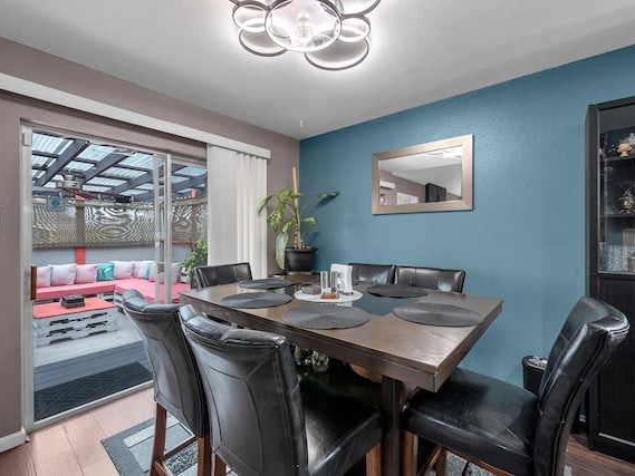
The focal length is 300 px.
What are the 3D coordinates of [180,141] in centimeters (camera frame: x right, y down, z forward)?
(-123, -87, 269)

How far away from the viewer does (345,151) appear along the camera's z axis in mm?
3330

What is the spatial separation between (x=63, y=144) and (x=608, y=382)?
14.6ft

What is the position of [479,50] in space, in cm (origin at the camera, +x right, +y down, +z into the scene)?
(105, -122, 194)

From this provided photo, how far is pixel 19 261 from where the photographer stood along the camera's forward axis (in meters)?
1.89

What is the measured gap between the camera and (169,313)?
42.1 inches

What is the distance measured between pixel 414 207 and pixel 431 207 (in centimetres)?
16

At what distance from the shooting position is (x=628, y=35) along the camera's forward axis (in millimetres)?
1769

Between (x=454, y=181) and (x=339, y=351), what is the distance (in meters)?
2.09

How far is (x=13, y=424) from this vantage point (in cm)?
184

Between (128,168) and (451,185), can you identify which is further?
(128,168)

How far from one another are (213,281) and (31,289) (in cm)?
112

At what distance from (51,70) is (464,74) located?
286 cm

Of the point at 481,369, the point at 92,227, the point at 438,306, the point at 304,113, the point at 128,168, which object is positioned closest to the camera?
the point at 438,306

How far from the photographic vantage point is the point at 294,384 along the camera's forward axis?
0.79 m

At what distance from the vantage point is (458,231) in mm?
2571

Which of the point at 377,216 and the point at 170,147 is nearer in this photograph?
the point at 170,147

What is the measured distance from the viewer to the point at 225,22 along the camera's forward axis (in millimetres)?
1665

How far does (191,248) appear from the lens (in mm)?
3118

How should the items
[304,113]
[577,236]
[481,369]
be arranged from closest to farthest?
1. [577,236]
2. [481,369]
3. [304,113]

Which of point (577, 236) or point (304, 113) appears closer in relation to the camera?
point (577, 236)

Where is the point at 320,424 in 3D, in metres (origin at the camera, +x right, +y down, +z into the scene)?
(0.01, 0.63, 1.01)

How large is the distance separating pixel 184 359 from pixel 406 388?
0.87m
